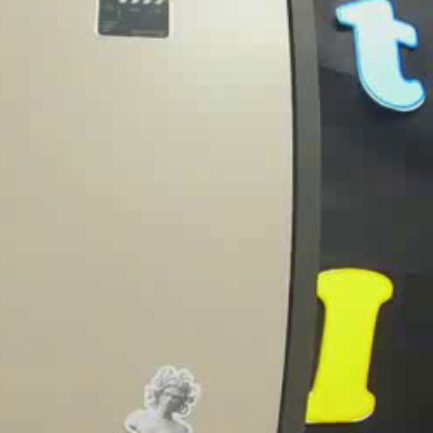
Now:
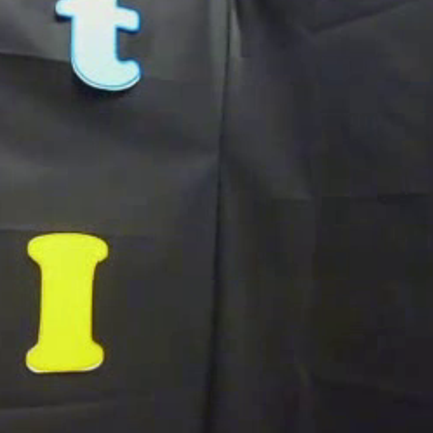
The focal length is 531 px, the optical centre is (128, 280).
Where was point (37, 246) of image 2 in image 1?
[325, 281]
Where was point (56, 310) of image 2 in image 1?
[336, 353]
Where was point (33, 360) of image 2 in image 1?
[309, 409]
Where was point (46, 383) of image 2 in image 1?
out of view
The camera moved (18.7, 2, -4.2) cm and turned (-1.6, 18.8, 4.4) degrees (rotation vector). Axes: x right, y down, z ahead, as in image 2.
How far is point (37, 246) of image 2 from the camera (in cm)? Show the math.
Same point in image 1: (325, 281)
Lens distortion: too large to triangulate
Estimated depth ≈ 87.4 cm
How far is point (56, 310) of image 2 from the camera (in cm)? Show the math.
Same point in image 1: (336, 353)
Lens distortion: too large to triangulate
Estimated depth ≈ 89.6 cm
